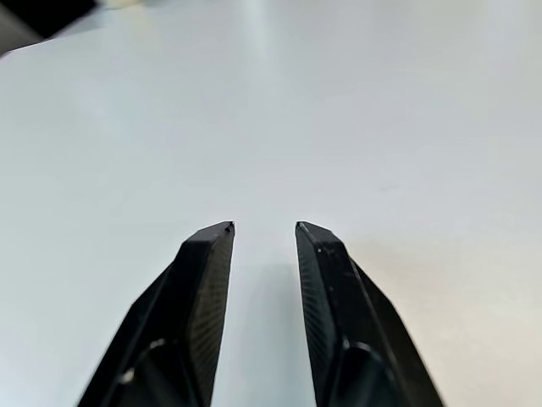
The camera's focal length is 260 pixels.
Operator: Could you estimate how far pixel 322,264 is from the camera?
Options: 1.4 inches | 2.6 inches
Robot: 2.6 inches
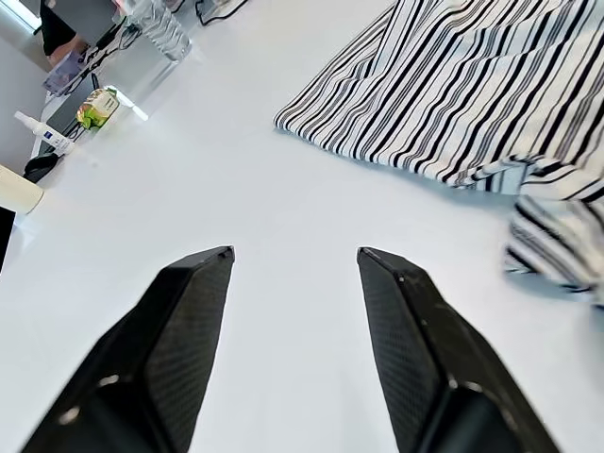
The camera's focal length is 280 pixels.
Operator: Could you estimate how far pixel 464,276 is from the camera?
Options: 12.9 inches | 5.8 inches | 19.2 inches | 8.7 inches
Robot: 5.8 inches
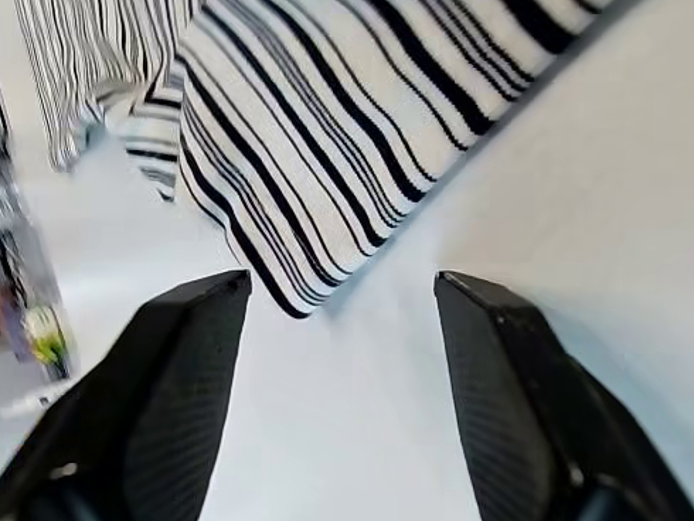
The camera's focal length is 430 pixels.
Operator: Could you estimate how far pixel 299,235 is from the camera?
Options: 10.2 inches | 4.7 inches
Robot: 4.7 inches
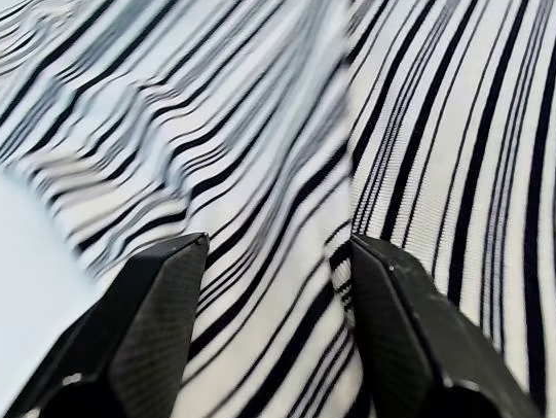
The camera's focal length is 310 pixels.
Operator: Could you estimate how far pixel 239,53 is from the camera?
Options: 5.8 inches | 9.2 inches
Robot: 5.8 inches
